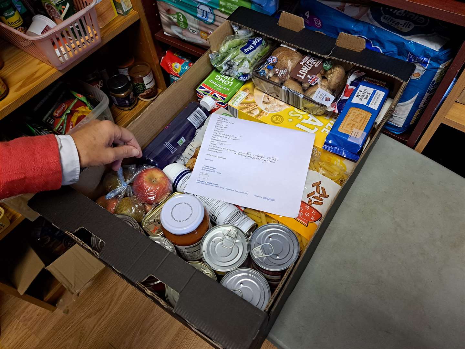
1. Among the yellow cereal box seen at [286, 119] and the bag of mushrooms seen at [301, 79], which one is larger lengthwise?
The yellow cereal box
2. From this photo, how wide is the handwritten note (mm)?
Approx. 205 millimeters
3. What's the grasp width for the blue biscuit packet seen at [356, 119] (mm)?
Approx. 60 millimeters
